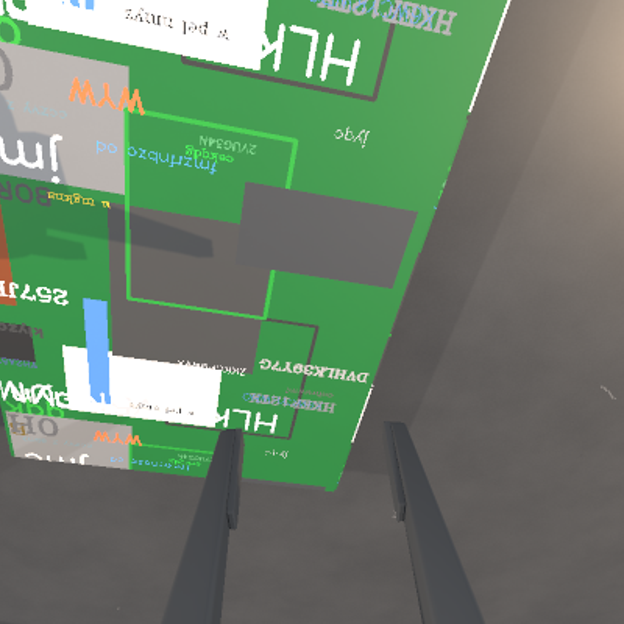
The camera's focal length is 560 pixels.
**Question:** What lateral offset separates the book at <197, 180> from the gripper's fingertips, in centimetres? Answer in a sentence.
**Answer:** The left/right gap between the gripper fingers and the book at <197, 180> measures 3.0 cm left.

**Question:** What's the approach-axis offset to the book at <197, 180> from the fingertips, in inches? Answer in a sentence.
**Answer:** Depth-wise, along the approach, the book at <197, 180> lies in front of the fingers by 2.4 in.

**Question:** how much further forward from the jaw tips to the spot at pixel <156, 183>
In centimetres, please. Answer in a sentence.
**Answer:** For the fingertips to be even with the spot at pixel <156, 183>, the arm must advance 6.1 cm.

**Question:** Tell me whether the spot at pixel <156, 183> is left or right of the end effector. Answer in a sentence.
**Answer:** To bring the tool in line with the spot at pixel <156, 183>, nudge it left.

